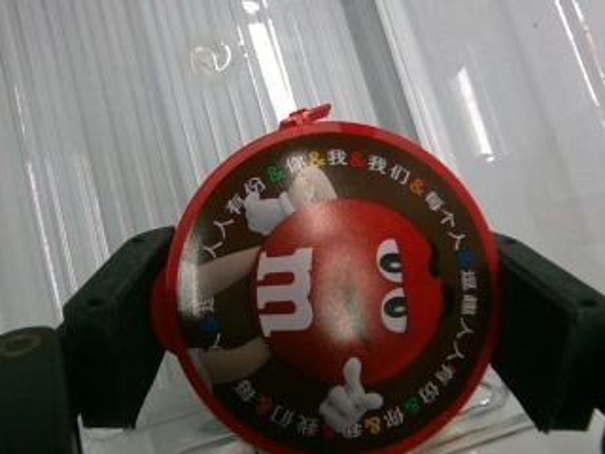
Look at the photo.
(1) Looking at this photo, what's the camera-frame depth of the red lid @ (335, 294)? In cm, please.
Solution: 6.6
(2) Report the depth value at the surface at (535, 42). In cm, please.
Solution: 18.2
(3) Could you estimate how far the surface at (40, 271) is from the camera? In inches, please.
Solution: 5.6
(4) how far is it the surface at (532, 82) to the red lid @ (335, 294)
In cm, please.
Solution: 16.3
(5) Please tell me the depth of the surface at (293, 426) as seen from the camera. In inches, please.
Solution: 2.6
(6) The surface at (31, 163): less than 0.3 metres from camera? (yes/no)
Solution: yes
